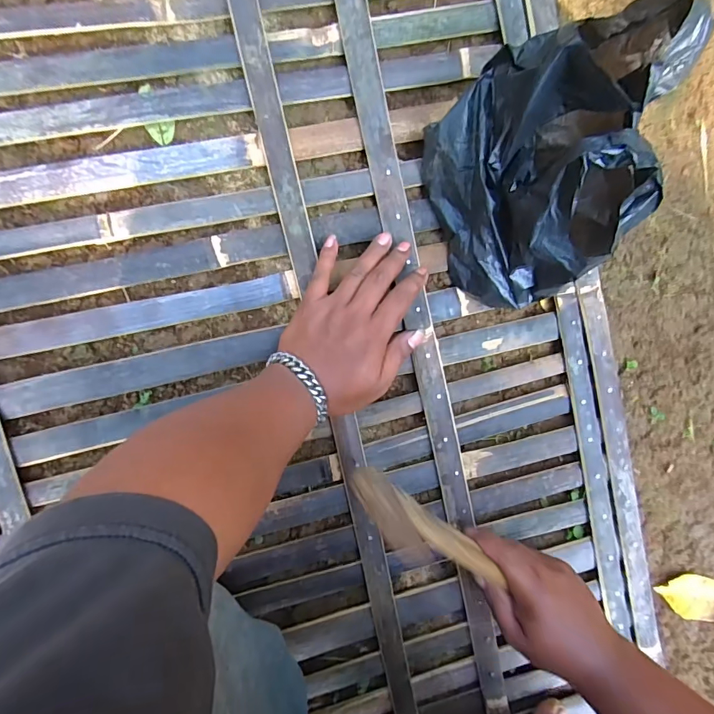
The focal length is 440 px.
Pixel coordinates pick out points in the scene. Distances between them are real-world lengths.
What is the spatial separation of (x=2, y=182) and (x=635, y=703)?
67.0 centimetres

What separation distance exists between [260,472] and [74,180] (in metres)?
0.326

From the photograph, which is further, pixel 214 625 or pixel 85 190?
pixel 85 190

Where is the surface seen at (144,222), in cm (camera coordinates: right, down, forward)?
(-19.1, -12.2, 39.5)

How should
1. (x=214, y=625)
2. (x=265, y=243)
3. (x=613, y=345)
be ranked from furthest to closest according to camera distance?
(x=613, y=345), (x=265, y=243), (x=214, y=625)

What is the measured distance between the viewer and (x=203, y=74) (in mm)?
409

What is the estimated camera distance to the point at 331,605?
0.454 metres

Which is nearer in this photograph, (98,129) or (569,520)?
(98,129)

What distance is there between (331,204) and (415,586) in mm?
400

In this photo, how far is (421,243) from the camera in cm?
43.4

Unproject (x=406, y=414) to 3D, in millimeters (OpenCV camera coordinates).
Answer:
(50, 57, 438)

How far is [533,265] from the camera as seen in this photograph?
0.366 m

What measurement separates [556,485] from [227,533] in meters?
0.375

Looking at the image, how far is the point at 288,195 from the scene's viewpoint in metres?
0.399

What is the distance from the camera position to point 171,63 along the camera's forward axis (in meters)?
0.401

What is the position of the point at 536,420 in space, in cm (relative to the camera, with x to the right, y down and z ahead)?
(19.2, 6.7, 46.4)

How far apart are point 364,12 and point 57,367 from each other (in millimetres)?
435

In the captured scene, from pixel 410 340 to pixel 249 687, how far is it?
0.284 metres

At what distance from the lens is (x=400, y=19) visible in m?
0.415

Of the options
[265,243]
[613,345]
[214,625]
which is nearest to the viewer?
[214,625]

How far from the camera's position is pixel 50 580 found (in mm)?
141

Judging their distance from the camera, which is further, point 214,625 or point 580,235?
point 580,235

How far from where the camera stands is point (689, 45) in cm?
25.8
